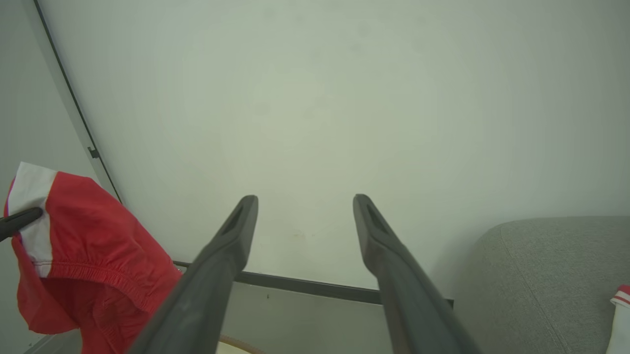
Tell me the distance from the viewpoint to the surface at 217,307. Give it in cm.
7.4 cm

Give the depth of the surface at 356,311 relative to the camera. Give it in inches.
26.0 in

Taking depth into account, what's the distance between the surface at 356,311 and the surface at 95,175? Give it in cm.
88.1 cm

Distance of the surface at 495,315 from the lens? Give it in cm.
32.1 cm

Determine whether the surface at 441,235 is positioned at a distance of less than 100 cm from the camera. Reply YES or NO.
YES

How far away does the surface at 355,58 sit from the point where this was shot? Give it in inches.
17.0 in

